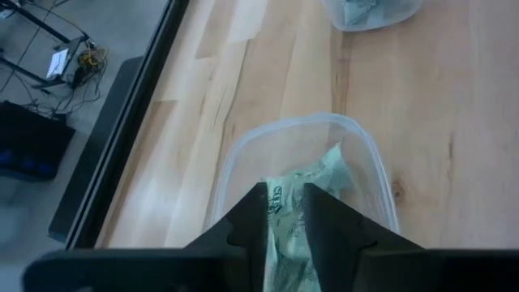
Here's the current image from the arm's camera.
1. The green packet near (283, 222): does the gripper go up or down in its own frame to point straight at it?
down
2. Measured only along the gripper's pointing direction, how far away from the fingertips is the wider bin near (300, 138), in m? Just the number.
0.099
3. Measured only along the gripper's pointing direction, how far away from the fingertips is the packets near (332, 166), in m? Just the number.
0.047
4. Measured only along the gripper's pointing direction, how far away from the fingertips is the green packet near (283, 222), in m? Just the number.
0.037
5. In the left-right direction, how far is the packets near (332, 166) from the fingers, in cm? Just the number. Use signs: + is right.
+3.1
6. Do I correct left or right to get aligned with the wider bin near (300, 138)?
right
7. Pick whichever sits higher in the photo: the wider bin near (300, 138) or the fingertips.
The wider bin near (300, 138)
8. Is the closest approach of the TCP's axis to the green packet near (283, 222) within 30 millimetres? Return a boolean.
False
